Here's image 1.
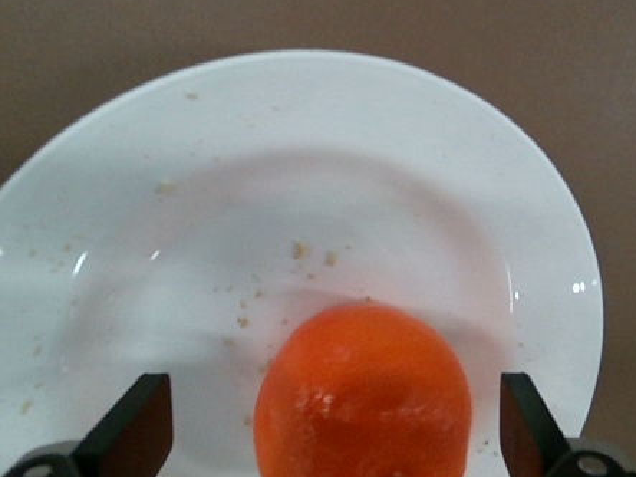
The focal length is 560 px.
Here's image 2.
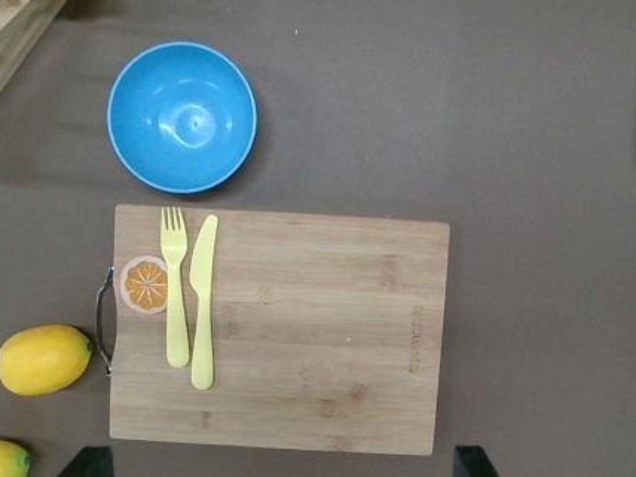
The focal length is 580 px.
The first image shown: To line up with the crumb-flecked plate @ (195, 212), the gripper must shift left.
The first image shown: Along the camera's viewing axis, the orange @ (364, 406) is 16.4 centimeters out.
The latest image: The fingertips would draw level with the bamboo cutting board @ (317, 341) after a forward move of 40.5 centimeters.
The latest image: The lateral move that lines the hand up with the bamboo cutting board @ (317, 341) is 0.5 centimeters right.
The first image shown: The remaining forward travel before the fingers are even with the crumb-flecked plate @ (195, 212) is 2.4 centimeters.
